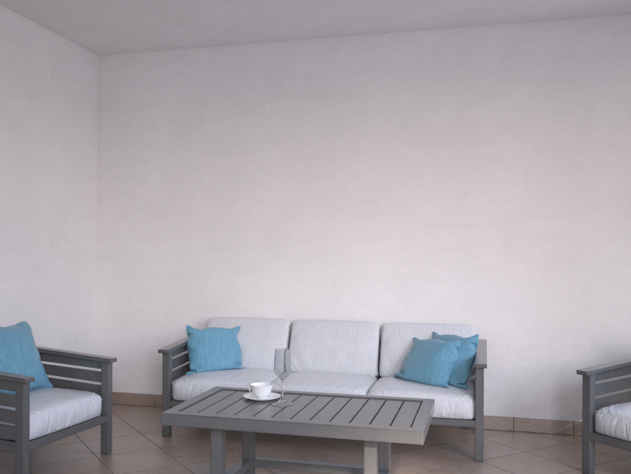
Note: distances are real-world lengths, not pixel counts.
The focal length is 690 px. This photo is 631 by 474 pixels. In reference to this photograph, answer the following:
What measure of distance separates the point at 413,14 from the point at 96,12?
2174 mm

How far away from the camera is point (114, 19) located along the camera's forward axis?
487cm

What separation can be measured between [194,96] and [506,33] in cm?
242

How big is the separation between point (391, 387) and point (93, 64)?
3571 millimetres

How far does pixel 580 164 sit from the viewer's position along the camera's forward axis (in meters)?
4.83

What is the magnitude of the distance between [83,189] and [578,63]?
12.6 feet

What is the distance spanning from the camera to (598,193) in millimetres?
4794

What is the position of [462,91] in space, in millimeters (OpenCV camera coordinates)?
(1063, -1055, 5036)

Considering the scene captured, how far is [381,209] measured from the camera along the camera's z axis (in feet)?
16.9

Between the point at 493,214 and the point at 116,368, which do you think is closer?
the point at 493,214

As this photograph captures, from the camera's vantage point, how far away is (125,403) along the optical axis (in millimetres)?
5612

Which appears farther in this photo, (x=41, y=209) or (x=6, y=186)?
(x=41, y=209)

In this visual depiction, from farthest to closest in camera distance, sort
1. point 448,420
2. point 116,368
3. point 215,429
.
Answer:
point 116,368
point 448,420
point 215,429

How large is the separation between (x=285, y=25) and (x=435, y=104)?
4.03ft

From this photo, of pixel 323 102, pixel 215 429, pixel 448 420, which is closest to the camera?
pixel 215 429

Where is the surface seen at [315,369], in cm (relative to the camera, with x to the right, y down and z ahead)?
(0, 95, 490)

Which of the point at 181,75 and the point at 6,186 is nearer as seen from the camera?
the point at 6,186

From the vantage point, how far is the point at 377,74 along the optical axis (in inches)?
204

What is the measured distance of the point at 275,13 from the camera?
4.76 metres

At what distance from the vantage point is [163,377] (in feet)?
15.3

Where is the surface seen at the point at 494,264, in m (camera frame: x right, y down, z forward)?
(1.28, 0.20, 4.95)

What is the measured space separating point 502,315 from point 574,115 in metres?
1.48

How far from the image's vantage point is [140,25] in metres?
5.02
